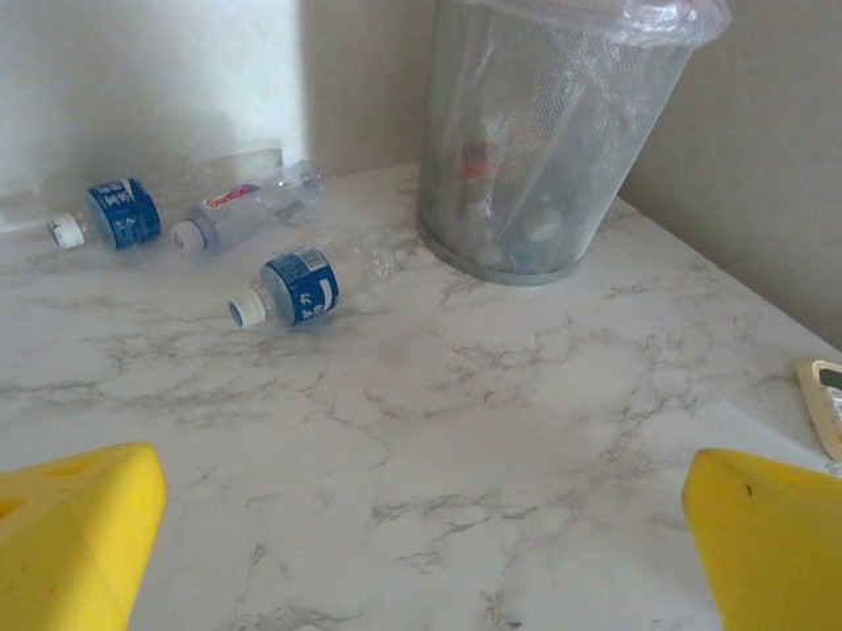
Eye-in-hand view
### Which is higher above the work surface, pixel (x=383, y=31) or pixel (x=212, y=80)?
Pixel (x=383, y=31).

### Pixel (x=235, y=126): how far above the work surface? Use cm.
8.5 cm.

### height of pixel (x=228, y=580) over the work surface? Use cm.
0.0 cm.

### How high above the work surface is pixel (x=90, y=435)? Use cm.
0.0 cm.

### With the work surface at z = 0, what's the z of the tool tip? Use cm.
27.4 cm.

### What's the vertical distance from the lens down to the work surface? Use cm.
36.0 cm.

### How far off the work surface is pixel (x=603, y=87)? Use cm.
22.7 cm.

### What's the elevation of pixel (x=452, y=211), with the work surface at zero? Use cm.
6.7 cm.

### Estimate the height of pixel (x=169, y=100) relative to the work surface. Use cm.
12.1 cm.

